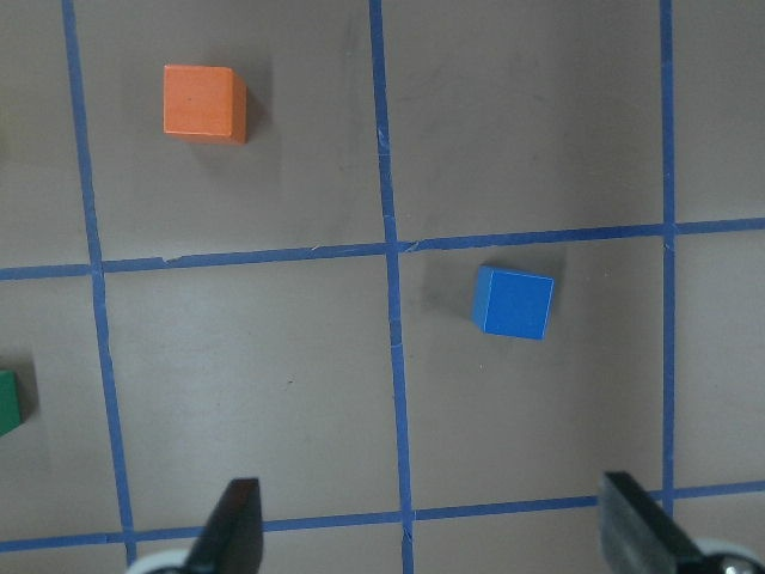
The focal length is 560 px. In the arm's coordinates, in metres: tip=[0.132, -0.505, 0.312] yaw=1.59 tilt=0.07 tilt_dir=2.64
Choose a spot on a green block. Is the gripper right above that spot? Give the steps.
Green block: at (8, 397)
Where the gripper would land: (388, 336)
Error right in the picture ~ -0.313 m
Error up in the picture ~ -0.041 m
Picture right, in the arm's axes = (cos(yaw), sin(yaw)) = (cos(1.59), sin(1.59)) = (-0.019, 1.000)
Picture up, in the arm's axes = (-sin(yaw), cos(yaw)) = (-1.000, -0.019)
Move = error right * picture right + error up * picture up = -0.313 * (-0.019, 1.000) + (-0.041) * (-1.000, -0.019) = (0.047, -0.312) m
New position = tip + move = (0.132, -0.505) + (0.047, -0.312) = (0.179, -0.817) m
Distance to move = sqrt(0.047**2 + (-0.312)**2) = 0.316 m
Lined up (within 0.02 m)? 0.316 >= 0.02, so no
